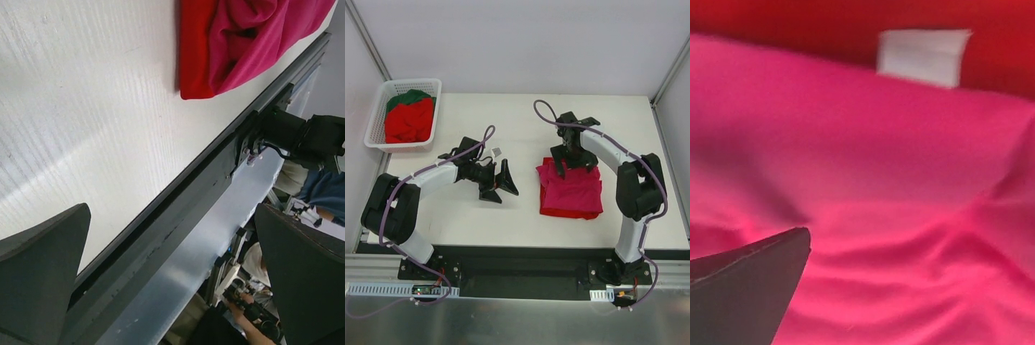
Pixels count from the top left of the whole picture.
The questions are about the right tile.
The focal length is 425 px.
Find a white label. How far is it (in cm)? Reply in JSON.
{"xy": [922, 56], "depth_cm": 12.4}
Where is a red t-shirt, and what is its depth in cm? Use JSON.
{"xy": [1024, 14], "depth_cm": 12.1}
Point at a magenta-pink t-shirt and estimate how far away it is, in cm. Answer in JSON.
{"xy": [882, 197], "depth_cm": 12.8}
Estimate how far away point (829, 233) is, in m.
0.14
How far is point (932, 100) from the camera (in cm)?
11.9
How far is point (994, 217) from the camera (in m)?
0.14
